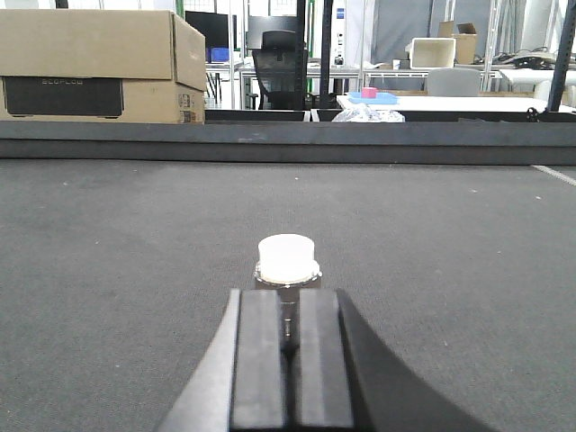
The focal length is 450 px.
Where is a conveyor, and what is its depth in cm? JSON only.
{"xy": [118, 242], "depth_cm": 56.3}
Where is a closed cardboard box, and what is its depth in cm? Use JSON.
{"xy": [90, 63], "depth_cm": 90.3}
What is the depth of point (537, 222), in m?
0.634
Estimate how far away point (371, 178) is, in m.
0.833
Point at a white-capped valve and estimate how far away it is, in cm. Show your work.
Pixel: (285, 260)
Endpoints: (258, 260), (316, 260)
Size in the image = 316 - 258 = 58 px
Actual size ≈ 4.2 cm
Distance from the camera = focal length × actual size / size in the image = 450 × 4.2 / 58 = 32.6 cm
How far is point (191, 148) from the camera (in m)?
0.935
